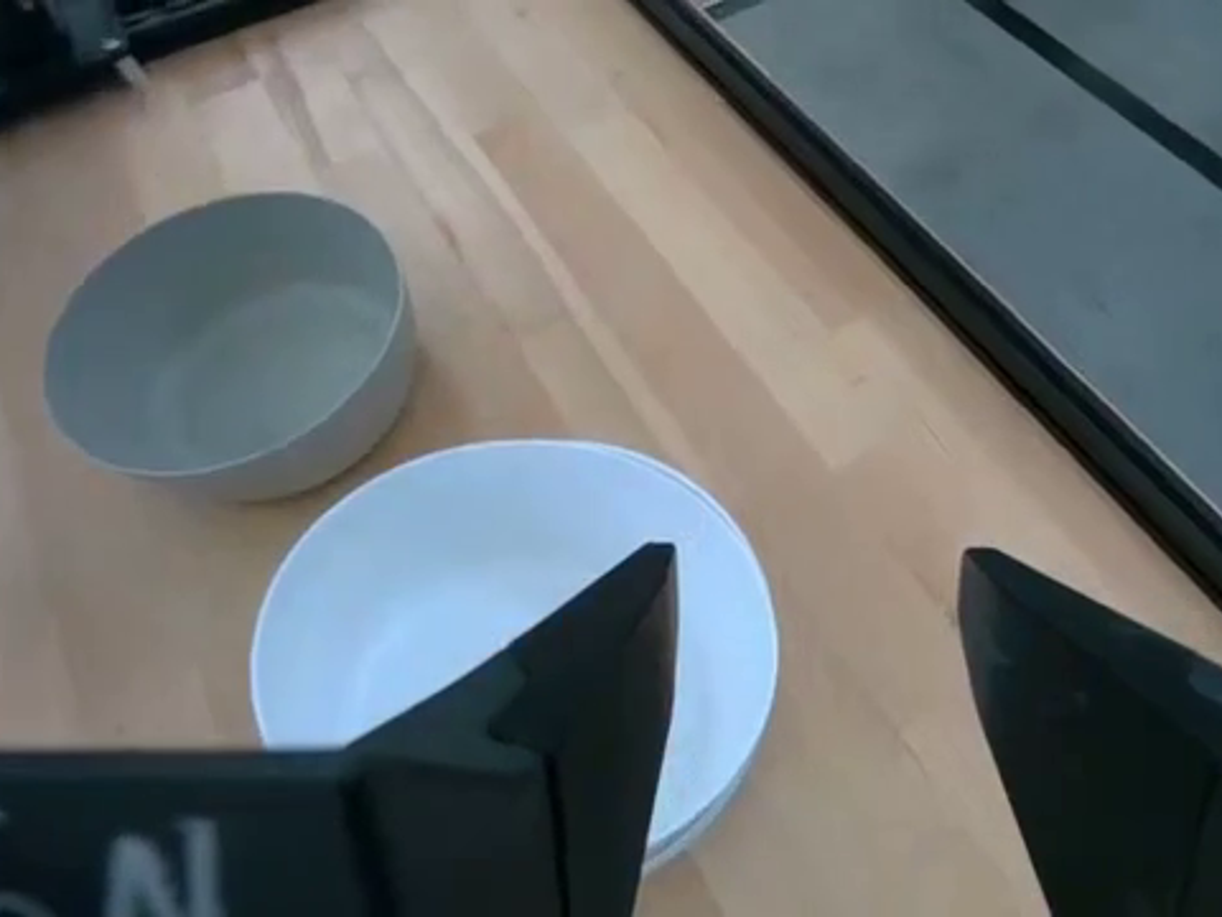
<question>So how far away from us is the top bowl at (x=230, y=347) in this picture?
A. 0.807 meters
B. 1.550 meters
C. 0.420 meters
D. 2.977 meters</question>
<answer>C.</answer>
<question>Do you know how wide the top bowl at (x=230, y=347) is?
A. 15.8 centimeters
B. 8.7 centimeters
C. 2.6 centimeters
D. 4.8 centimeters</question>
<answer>A.</answer>
